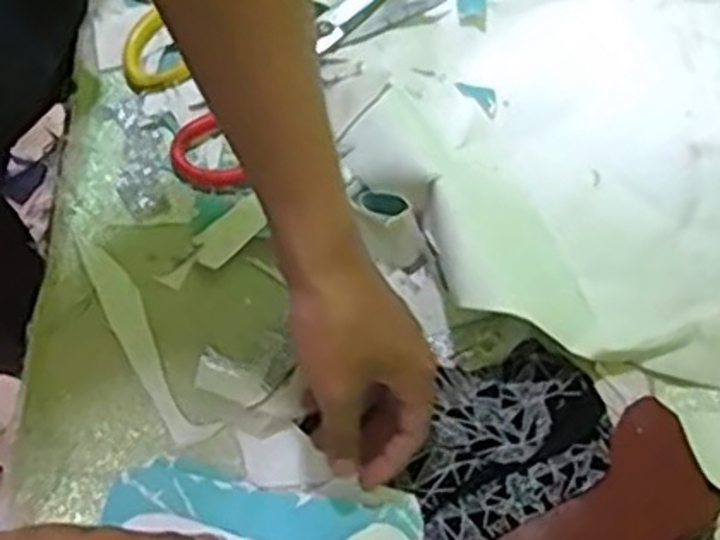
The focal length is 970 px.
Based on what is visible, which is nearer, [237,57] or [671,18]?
[237,57]

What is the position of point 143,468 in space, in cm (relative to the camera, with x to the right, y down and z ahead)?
(-12.5, 11.5, 55.1)

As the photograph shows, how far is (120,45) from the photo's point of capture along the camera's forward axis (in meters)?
0.640

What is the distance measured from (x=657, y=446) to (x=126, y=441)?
0.310m

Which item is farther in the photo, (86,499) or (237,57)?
(86,499)

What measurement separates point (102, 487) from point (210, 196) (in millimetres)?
192

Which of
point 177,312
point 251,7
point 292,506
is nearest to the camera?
point 251,7

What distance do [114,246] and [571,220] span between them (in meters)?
0.287

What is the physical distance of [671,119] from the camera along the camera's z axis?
62.7 cm

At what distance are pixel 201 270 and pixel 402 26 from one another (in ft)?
0.694

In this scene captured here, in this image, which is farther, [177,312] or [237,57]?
[177,312]

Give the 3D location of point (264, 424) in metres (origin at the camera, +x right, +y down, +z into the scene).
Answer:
(-0.057, 0.093, 0.576)

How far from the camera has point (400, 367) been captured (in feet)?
1.616

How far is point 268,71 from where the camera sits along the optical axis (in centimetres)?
40.6

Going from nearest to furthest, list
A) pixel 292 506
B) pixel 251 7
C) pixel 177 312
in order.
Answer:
1. pixel 251 7
2. pixel 292 506
3. pixel 177 312

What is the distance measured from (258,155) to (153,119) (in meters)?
0.212

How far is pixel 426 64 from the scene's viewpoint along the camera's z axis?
644mm

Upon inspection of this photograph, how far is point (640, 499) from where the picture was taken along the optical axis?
0.534 metres

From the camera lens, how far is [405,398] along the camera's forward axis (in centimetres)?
51.0

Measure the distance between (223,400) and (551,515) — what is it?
0.203m

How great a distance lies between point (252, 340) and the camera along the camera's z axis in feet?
1.928

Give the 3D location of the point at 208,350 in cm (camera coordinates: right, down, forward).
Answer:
(-9.3, 4.9, 58.6)

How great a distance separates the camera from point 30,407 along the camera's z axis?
1.902 feet
